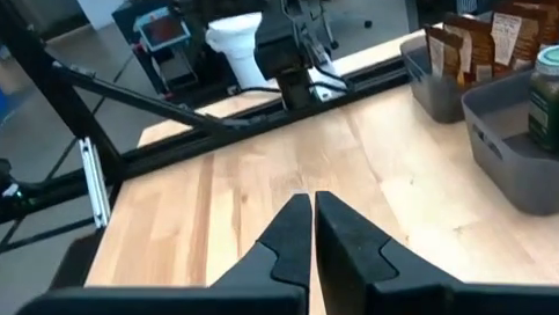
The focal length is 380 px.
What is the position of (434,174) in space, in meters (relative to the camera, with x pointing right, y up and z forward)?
(0.191, -0.020, 0.465)

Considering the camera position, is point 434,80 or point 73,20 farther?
point 73,20

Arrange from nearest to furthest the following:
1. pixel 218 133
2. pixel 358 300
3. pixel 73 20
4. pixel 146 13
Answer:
1. pixel 358 300
2. pixel 218 133
3. pixel 146 13
4. pixel 73 20

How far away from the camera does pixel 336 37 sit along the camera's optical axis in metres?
3.142

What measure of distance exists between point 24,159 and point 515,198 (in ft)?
11.772

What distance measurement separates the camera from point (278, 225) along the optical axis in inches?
3.21

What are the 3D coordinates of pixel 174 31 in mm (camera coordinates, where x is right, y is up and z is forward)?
(-735, 876, 2566)

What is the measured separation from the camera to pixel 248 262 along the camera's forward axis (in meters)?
0.066

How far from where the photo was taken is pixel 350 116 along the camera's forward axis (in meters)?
0.625

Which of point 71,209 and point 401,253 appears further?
point 71,209

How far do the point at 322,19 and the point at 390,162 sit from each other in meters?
3.078

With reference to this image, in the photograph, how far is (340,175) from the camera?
51.8cm

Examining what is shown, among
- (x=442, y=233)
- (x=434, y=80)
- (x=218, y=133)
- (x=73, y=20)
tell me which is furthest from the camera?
(x=73, y=20)

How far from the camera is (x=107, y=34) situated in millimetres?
4985

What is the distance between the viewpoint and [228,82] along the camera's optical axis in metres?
2.807

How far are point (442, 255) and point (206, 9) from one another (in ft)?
1.070

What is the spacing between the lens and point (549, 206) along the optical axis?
365 mm

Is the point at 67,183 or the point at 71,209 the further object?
the point at 71,209

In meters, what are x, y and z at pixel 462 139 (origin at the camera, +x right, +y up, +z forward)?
(0.241, 0.024, 0.495)

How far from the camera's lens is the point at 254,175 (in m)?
0.582

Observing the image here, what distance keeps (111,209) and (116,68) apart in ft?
12.192

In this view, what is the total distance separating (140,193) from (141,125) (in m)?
2.386

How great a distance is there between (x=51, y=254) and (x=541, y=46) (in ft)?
7.661
